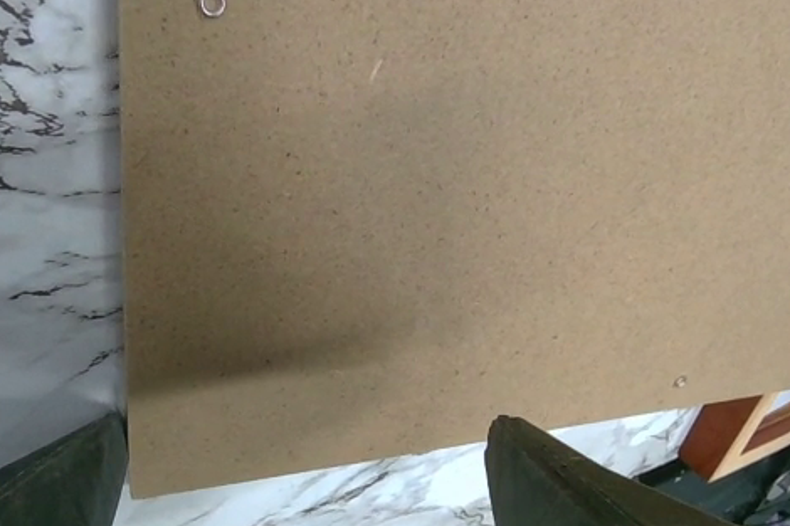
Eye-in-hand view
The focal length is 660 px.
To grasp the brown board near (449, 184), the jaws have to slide right.
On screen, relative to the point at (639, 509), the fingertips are higher.
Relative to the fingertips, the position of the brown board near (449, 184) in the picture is higher.
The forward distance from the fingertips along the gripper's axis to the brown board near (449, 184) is 3.7 cm.
